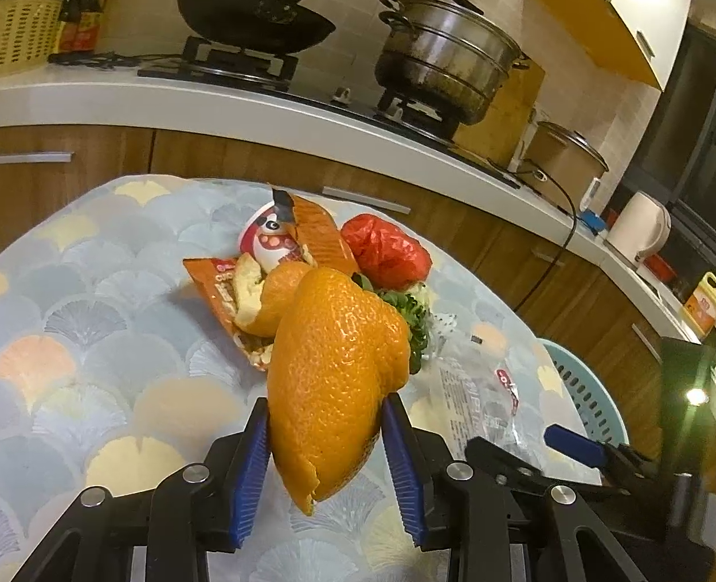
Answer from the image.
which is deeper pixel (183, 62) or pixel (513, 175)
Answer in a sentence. That's pixel (513, 175).
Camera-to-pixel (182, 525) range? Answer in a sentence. I'd estimate 0.053 m.
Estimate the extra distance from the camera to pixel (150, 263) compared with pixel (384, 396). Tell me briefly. 0.120 m more distance.
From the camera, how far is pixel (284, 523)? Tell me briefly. Depth: 0.143 m.
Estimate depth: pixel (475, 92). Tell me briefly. Depth: 0.645 m.
